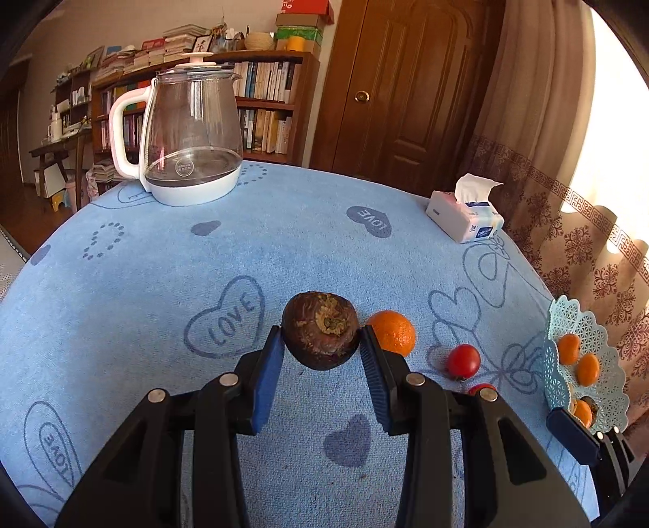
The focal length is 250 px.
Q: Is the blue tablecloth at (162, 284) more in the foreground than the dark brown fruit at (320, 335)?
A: no
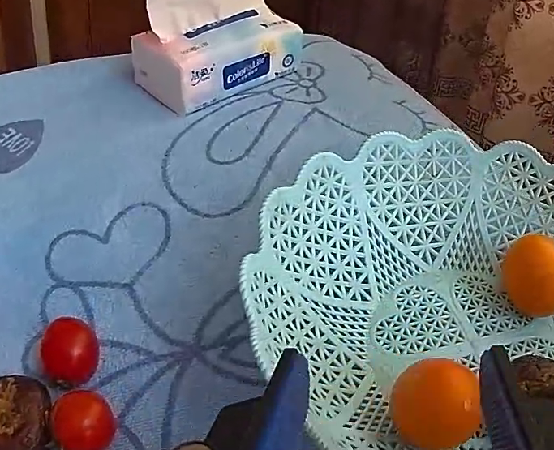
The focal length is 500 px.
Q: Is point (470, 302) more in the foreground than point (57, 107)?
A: yes
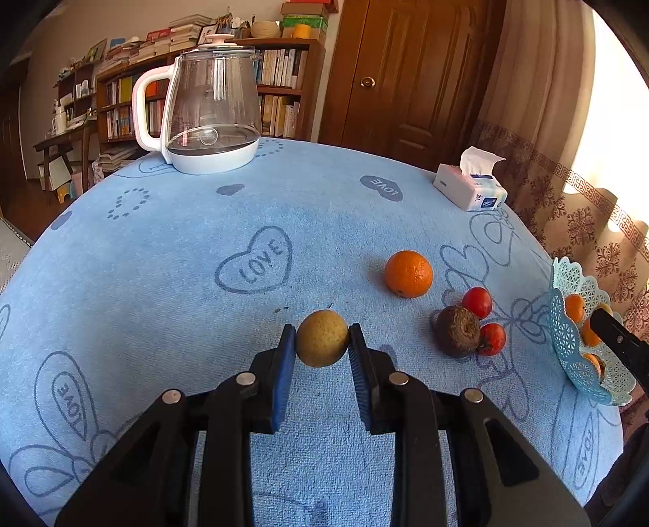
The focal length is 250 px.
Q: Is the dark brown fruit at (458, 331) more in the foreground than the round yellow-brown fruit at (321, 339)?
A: no
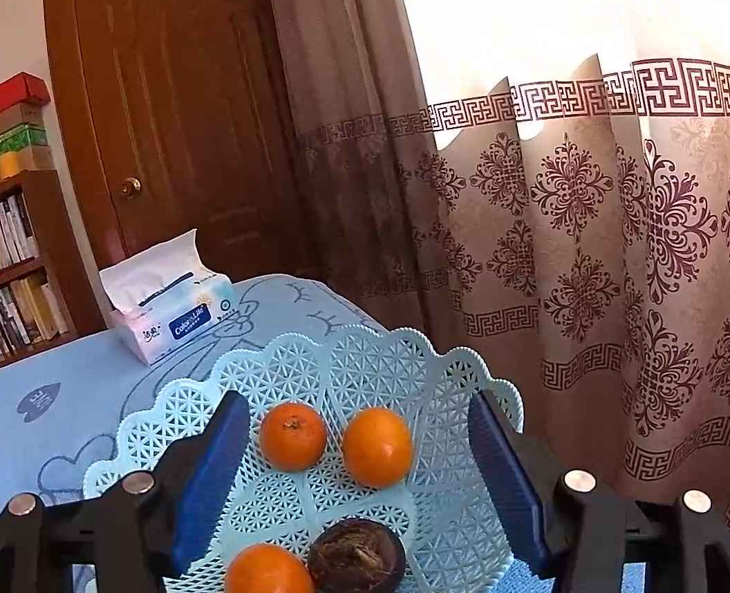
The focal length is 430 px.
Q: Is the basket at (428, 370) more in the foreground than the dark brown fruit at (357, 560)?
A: no
